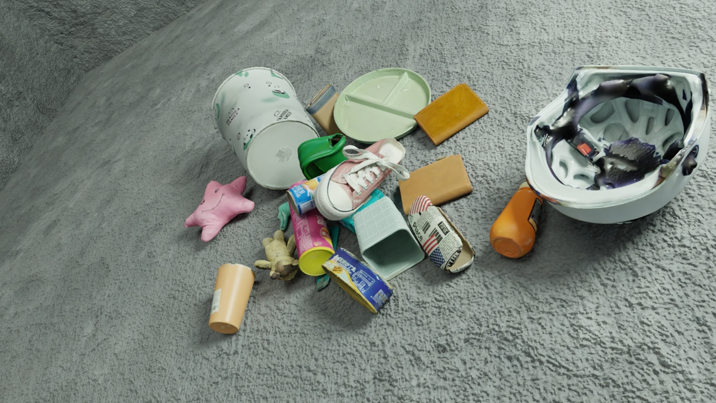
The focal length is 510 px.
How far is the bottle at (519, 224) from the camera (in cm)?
81.0
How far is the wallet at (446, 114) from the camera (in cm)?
107.8
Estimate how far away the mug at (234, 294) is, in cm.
102.2
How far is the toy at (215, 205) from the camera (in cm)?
127.6
